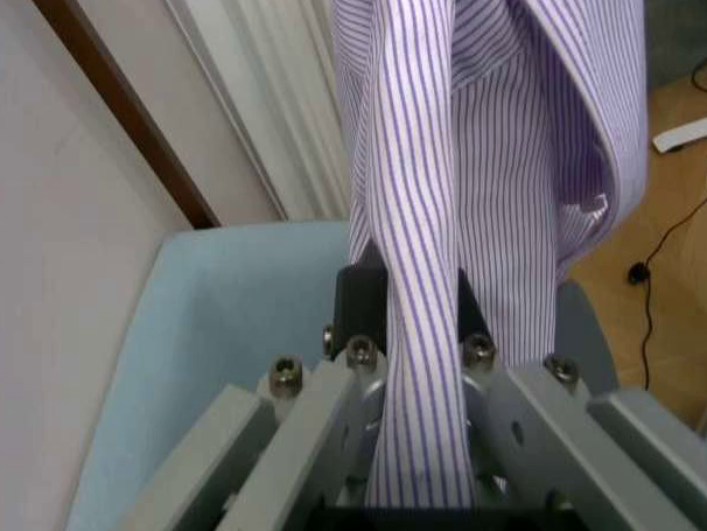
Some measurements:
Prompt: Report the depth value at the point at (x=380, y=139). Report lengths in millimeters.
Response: 113

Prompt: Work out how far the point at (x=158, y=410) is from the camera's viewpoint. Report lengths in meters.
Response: 0.544

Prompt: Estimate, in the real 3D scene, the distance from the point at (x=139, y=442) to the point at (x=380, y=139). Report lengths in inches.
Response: 21.0

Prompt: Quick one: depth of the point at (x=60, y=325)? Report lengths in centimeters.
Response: 48.6

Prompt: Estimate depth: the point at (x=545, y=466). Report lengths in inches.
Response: 2.9

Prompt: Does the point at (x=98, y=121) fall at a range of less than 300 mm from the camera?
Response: no

